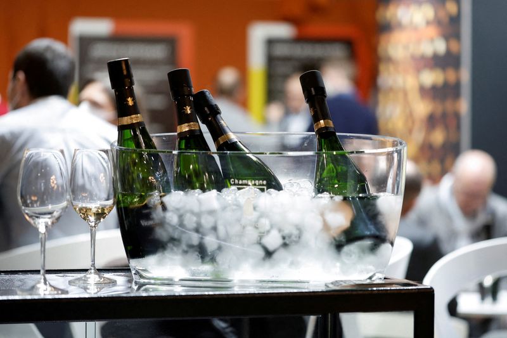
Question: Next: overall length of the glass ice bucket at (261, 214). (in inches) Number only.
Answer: 16.5

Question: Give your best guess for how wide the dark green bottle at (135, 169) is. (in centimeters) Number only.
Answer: 7.3

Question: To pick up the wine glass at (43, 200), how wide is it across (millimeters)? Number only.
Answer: 77

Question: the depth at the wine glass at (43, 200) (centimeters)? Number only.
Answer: 165.5

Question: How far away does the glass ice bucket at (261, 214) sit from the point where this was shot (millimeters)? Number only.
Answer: 1575

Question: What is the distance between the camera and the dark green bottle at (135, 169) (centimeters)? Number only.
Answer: 162.3

